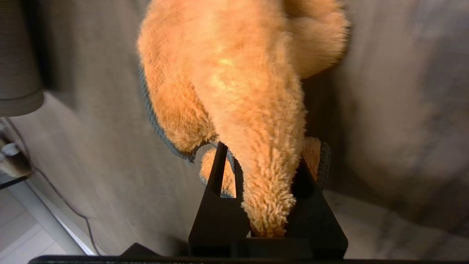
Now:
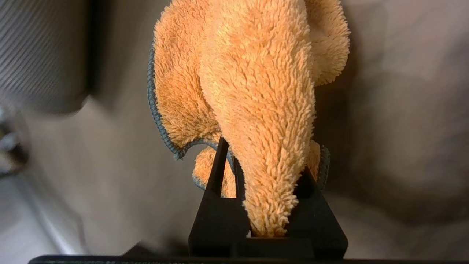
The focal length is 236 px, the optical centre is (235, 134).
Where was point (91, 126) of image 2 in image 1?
[71, 127]
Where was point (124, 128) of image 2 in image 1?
[97, 126]
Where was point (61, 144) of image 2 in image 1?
[52, 147]
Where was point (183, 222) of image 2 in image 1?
[170, 215]
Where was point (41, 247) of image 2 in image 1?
[61, 245]
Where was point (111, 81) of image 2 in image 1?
[74, 79]
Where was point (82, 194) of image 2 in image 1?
[83, 194]
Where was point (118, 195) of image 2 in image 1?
[110, 193]
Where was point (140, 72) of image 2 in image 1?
[95, 66]
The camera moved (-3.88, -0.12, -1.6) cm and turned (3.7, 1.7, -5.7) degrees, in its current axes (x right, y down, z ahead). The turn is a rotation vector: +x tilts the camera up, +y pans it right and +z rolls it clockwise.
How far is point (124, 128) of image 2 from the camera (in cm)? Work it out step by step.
In image 1: (97, 126)
Lens distortion: small
Corrected for the turn = (97, 126) rotated by (-3.7, -1.7, 5.7) degrees = (88, 127)
Shift in x = 88 - 124 = -36 px
Pixels from centre = 88 - 235 = -147 px
Depth = (focal length * move right - pixels from centre * move ahead) / shift = (236 * (-3.88) - (-147) * (-1.6)) / (-36) = (-915.68 - 235.2) / (-36) = -1150.88 / (-36) = 32.0 cm
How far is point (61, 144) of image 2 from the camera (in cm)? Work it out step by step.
In image 1: (52, 147)
Lens distortion: small
Corrected for the turn = (52, 147) rotated by (-3.7, -1.7, 5.7) degrees = (39, 144)
Shift in x = 39 - 61 = -22 px
Pixels from centre = 39 - 235 = -196 px
Depth = (focal length * move right - pixels from centre * move ahead) / shift = (236 * (-3.88) - (-196) * (-1.6)) / (-22) = (-915.68 - 313.6) / (-22) = -1229.28 / (-22) = 55.9 cm
